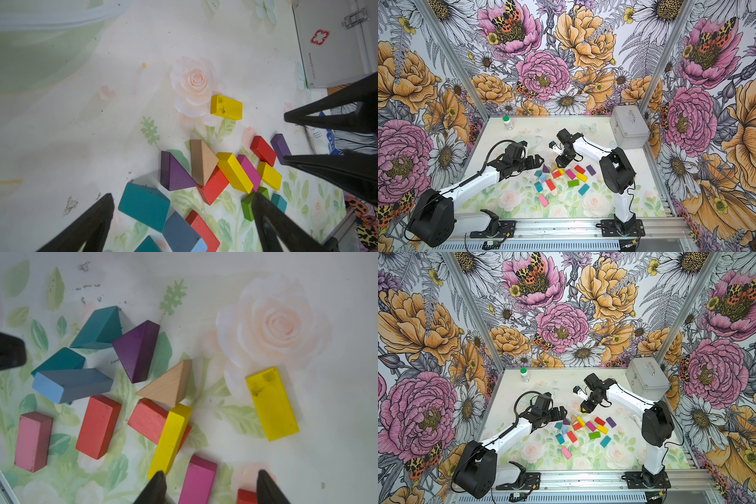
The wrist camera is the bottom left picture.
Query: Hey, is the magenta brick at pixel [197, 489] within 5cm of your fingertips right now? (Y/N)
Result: N
